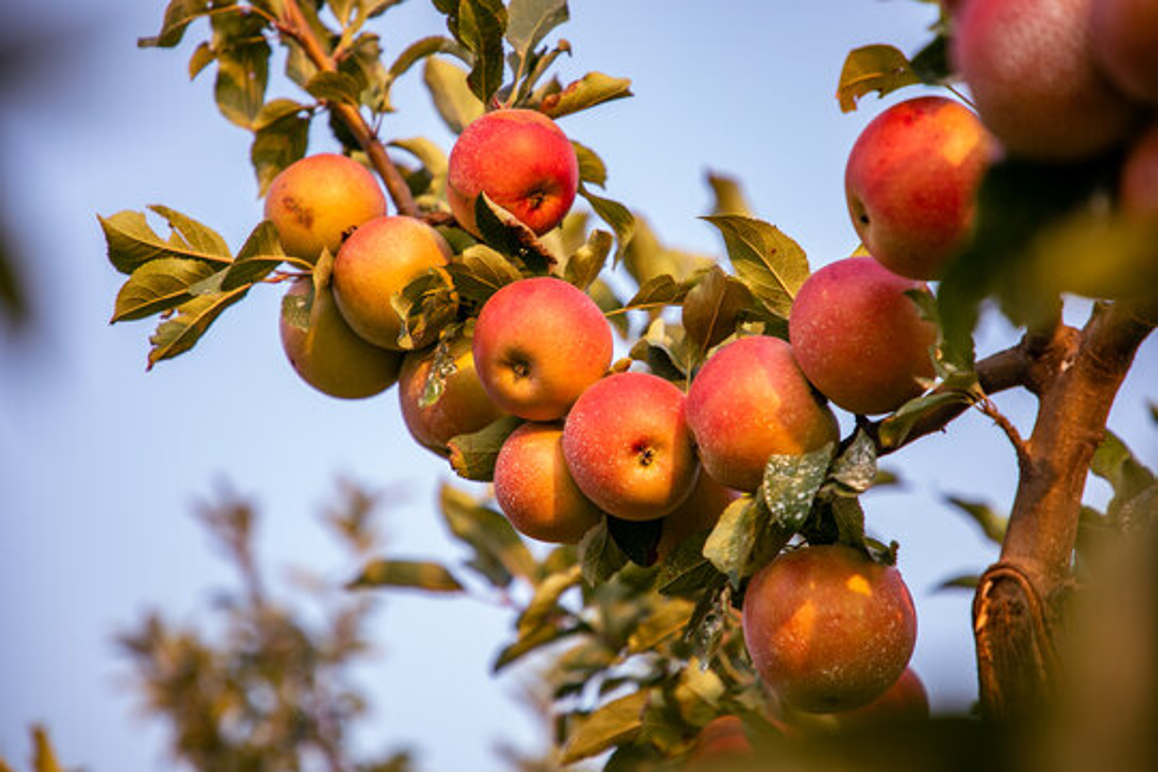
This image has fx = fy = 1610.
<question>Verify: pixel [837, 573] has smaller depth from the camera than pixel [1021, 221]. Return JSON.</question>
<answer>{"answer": false}</answer>
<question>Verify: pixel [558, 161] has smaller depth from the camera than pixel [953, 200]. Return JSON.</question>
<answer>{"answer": false}</answer>
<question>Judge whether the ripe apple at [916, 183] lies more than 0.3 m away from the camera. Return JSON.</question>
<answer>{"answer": true}</answer>
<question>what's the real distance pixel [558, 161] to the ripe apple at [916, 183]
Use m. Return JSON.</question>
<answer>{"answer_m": 0.221}</answer>
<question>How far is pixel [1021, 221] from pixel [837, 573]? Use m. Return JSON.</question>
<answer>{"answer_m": 0.220}</answer>
